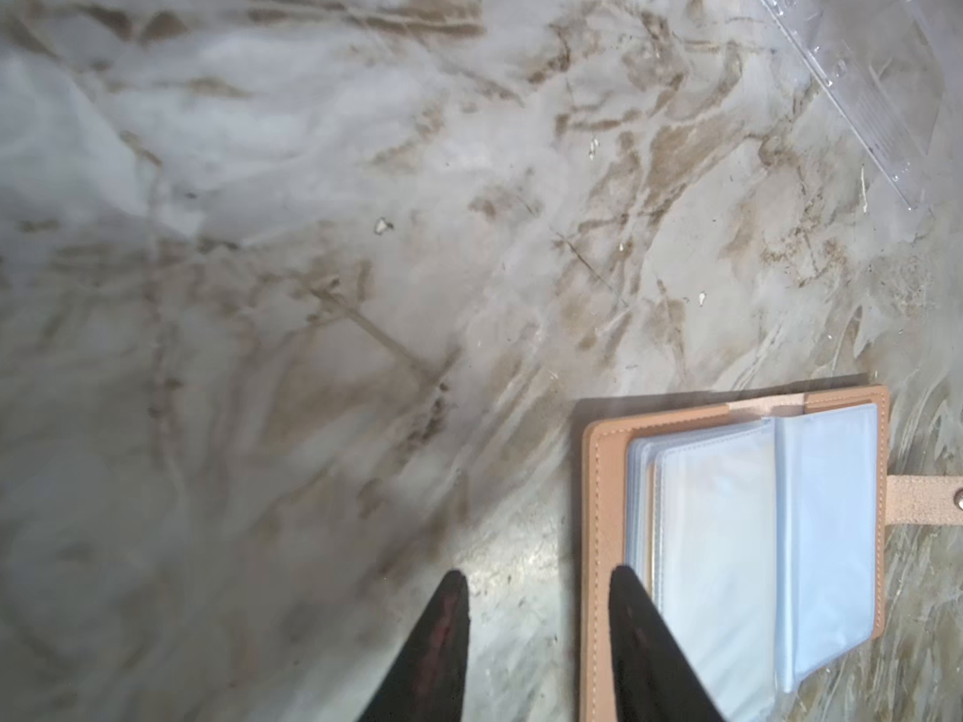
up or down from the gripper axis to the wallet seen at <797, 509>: down
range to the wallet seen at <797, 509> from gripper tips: 116 millimetres
